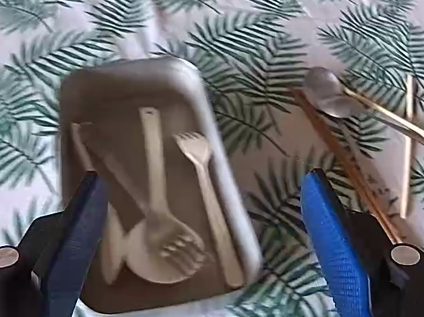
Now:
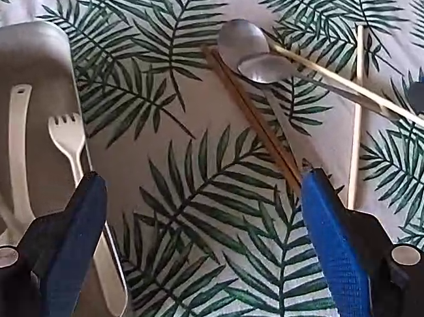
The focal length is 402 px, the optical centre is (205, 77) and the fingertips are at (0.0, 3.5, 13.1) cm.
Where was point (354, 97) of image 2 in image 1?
[405, 131]
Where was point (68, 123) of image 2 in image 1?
[193, 139]
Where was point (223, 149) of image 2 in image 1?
[310, 166]
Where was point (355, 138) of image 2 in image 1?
[406, 163]
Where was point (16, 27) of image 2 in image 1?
[148, 61]
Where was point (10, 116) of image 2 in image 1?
[145, 132]
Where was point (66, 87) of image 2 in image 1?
[185, 112]
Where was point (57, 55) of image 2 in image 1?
[184, 85]
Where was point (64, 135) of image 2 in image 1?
[191, 148]
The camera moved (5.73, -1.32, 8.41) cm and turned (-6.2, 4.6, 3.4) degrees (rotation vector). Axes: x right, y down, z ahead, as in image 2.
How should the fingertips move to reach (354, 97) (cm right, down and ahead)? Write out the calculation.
In image 1: (405, 131)
Lens distortion: too large to triangulate
Depth by eye ≈ 30.9 cm
Right of the camera ≈ 12.0 cm
Down from the camera ≈ 1.6 cm
Offset = (right, down, depth) − fingertips = (12.0, 1.6, 30.9) − (0.0, 3.5, 13.1) = (12.0, -1.9, 17.8) cm
Between the fingers? no
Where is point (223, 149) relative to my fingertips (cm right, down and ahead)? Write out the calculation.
In image 1: (310, 166)
Lens distortion: too large to triangulate
Depth by eye ≈ 27.9 cm
Right of the camera = (x − centre x) × depth / focal length = (223 − 205) × 27.9 / 402 = 1.2 cm
Down from the camera = (y − centre y) × depth / focal length = (149 − 77) × 27.9 / 402 = 5.0 cm
Offset = (right, down, depth) − fingertips = (1.2, 5.0, 27.9) − (0.0, 3.5, 13.1) = (1.2, 1.5, 14.8) cm
Between the fingers? no
